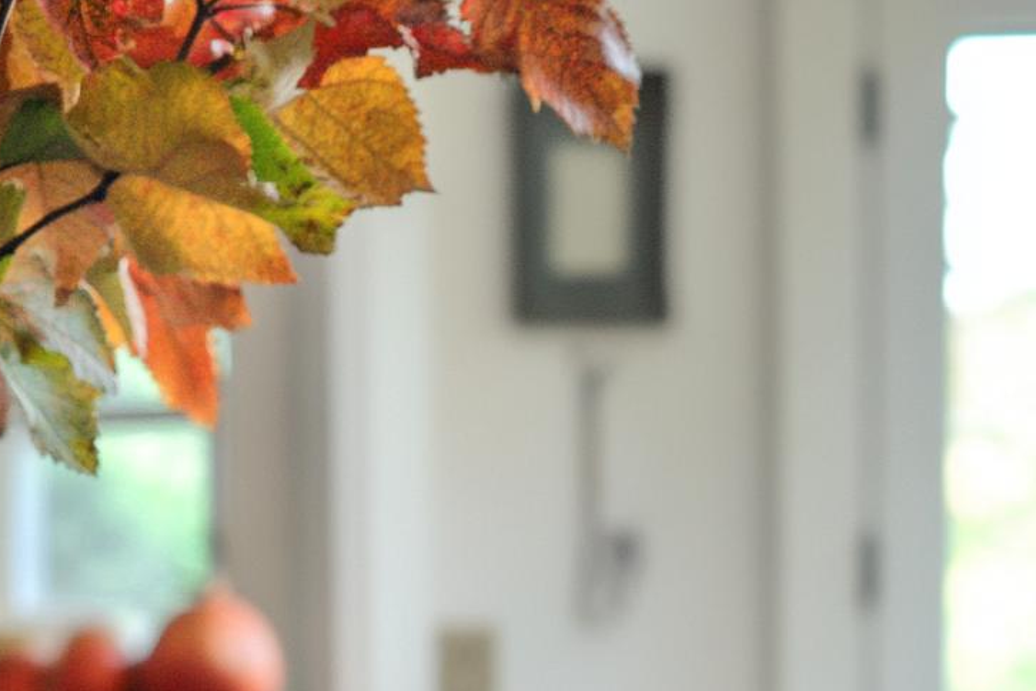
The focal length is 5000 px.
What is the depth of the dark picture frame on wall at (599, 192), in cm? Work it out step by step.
Endpoints: (645, 68), (645, 327)
True size ~ 26.3 cm
Size in pixels = 327 - 68 = 259 px
Distance from the camera = focal length * true size / size in pixels = 5000 * 26.3 / 259 = 507.7 cm
